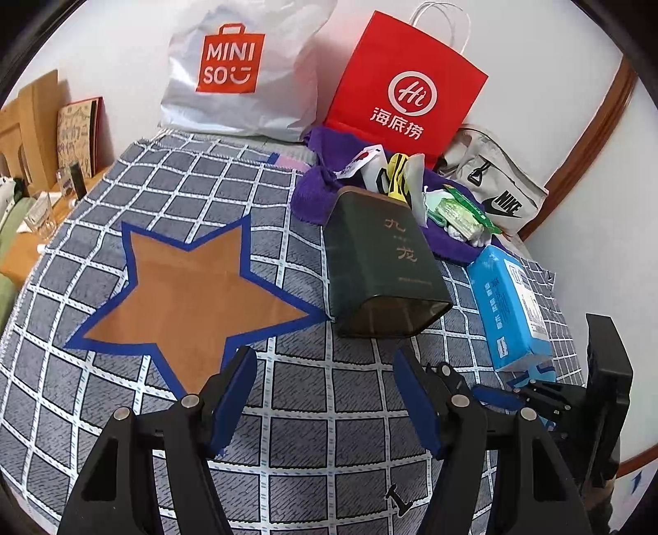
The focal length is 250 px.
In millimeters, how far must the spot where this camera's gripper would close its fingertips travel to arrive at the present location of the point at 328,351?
56

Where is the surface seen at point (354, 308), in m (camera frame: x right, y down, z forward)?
(0.020, 0.015, 0.166)

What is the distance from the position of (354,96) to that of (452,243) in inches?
11.13

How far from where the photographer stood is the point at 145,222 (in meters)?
0.185

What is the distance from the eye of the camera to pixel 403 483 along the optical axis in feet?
0.452

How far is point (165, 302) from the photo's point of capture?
15.7cm

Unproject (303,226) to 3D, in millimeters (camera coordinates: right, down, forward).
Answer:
(-22, -60, 252)

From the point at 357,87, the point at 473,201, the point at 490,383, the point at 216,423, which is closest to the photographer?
the point at 216,423

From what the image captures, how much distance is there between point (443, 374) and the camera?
20.6cm

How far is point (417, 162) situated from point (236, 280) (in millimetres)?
259

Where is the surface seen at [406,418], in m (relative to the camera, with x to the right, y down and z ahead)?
(0.064, 0.104, 0.171)

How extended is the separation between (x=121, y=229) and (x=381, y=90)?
0.409 m

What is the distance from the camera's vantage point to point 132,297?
147 mm

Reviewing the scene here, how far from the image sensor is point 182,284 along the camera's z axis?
0.170 m

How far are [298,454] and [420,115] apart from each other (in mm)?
485

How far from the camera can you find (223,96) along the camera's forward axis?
0.801 feet

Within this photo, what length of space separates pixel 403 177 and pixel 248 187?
0.574ft

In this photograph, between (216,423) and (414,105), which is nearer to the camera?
(216,423)

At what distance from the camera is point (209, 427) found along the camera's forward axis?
0.063 metres

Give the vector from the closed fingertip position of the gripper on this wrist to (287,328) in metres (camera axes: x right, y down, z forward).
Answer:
(-0.027, -0.003, 0.052)

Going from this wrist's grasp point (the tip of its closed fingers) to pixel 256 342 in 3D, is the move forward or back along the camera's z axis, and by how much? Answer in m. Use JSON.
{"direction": "forward", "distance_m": 0.038}

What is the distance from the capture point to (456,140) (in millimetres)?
417

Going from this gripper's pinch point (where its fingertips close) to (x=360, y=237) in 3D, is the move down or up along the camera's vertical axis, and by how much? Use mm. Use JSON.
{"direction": "up", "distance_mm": 69}

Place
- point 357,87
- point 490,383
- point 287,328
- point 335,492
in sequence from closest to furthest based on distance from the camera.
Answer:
point 335,492 → point 287,328 → point 490,383 → point 357,87

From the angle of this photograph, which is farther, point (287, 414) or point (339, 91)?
point (339, 91)
